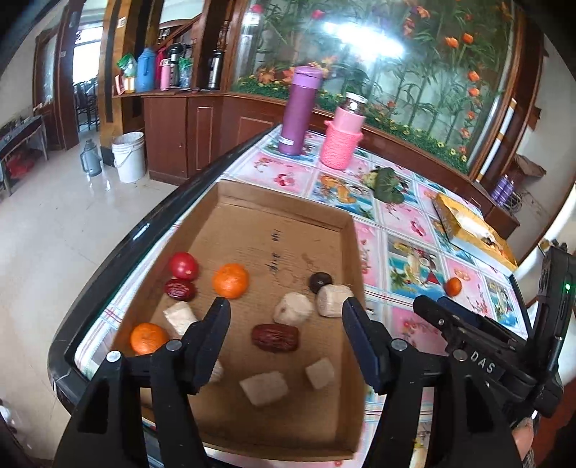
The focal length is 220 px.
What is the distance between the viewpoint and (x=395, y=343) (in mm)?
72

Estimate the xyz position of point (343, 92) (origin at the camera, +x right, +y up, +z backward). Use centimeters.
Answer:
(34.8, 92.8, -110.8)

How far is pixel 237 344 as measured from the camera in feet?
0.61

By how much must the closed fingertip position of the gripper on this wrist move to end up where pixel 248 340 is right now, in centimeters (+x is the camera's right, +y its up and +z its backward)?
(-3.5, -5.6, -6.0)

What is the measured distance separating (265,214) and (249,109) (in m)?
1.21

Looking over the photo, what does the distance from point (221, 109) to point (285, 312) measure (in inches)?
58.25

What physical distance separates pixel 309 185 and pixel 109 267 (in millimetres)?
362

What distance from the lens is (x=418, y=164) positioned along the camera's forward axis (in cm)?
116.4

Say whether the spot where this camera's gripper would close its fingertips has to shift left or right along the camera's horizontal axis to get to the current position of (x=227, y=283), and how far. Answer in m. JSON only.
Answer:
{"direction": "left", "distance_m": 0.055}

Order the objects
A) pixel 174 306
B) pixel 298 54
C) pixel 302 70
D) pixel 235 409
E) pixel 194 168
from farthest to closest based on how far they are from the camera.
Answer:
pixel 194 168
pixel 298 54
pixel 302 70
pixel 174 306
pixel 235 409

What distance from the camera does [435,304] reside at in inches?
6.07

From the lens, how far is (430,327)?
0.789 ft

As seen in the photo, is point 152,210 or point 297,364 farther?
point 152,210

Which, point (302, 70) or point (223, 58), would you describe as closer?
point (302, 70)

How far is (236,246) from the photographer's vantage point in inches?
10.66

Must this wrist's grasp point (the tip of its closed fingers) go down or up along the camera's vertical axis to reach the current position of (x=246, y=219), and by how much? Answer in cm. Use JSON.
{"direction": "up", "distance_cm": 6.8}

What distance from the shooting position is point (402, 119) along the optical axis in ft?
3.62

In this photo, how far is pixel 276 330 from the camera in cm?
18.1

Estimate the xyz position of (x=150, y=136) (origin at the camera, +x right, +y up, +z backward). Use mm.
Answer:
(-1011, 790, -1280)

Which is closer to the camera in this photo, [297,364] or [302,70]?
[297,364]

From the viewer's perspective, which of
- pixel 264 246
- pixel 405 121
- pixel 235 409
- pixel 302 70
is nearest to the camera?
pixel 235 409

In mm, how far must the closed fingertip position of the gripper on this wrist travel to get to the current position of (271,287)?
109

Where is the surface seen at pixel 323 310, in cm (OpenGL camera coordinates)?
(3.7, -6.8, -21.4)

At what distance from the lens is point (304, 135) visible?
0.49 meters

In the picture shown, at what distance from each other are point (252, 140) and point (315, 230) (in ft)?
1.08

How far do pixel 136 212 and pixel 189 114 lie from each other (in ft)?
2.48

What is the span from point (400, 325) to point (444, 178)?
140.1 centimetres
